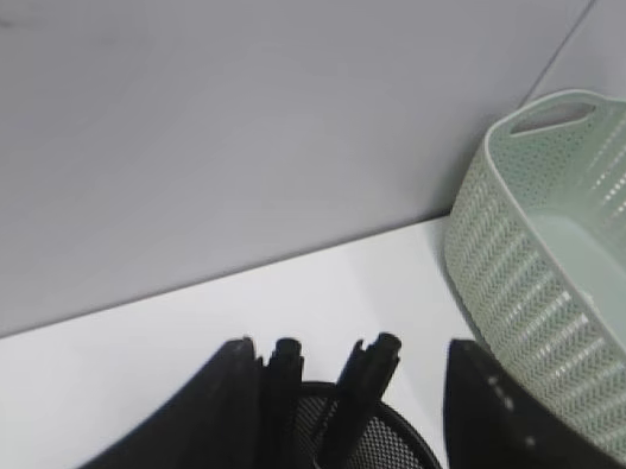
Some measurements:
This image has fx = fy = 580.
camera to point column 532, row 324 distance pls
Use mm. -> 276
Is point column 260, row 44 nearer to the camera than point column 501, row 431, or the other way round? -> point column 501, row 431
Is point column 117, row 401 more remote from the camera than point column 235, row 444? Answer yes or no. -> yes
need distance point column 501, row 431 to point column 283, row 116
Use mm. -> 169
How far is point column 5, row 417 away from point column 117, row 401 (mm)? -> 43
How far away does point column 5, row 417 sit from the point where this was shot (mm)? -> 250
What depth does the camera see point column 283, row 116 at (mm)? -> 230
